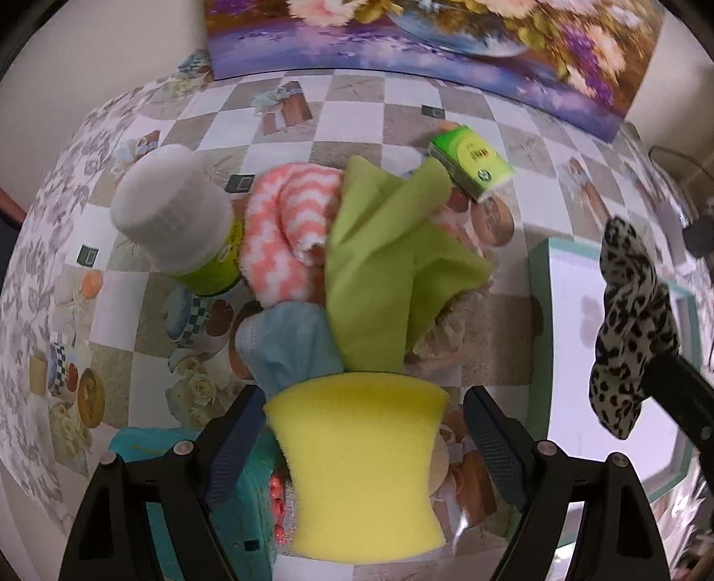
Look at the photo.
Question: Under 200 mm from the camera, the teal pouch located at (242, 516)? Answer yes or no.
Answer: Yes.

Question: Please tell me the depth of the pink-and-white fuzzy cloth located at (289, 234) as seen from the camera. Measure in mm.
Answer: Approx. 155 mm.

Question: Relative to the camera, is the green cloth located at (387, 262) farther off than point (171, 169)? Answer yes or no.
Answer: Yes.

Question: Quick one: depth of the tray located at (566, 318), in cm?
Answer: Approx. 18.3 cm.

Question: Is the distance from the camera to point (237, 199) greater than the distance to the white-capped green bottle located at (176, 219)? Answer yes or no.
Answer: Yes.

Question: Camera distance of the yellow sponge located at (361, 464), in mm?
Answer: Approx. 100 mm.

